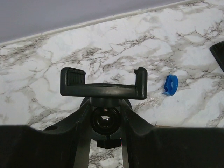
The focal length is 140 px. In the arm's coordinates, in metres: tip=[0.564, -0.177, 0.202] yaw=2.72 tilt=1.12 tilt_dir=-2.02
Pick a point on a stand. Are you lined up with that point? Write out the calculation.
Stand: pixel (105, 89)
Spot straight below the gripper: (107, 103)
Error right in the picture ≈ -0.002 m
Error up in the picture ≈ 0.006 m
Picture right, in the arm's axes = (cos(yaw), sin(yaw)) = (cos(2.72), sin(2.72)) = (-0.912, 0.409)
Picture up, in the arm's axes = (-sin(yaw), cos(yaw)) = (-0.409, -0.912)
Move = error right · picture right + error up · picture up = -0.002 · (-0.912, 0.409) + 0.006 · (-0.409, -0.912) = (-0.001, -0.006) m
New position = tip + move = (0.564, -0.177) + (-0.001, -0.006) = (0.563, -0.183) m
Length of the move = √((-0.001)² + (-0.006)²) = 0.006 m
Lined up (within 0.02 m)? 0.006 < 0.02, so yes
